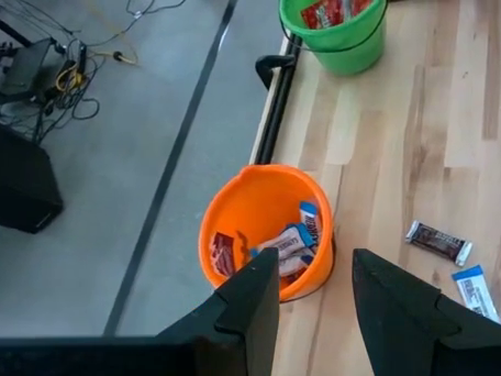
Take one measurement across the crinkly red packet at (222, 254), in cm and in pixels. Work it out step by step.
Real span ≈ 5.7 cm
Endpoints: (221, 233), (223, 275)
Apparent span = √((223 - 221)² + (275 - 233)²) = 42 px
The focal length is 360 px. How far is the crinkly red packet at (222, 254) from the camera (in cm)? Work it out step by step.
Depth = focal length · real span / apparent span = 360 · 5.7 / 42 = 48.9 cm
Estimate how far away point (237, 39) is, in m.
2.107
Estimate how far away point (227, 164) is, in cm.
178.3
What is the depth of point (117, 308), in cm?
173.5
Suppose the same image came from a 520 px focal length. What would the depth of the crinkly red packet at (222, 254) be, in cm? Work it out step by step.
Depth = focal length · real span / apparent span = 520 · 5.7 / 42 = 70.6 cm
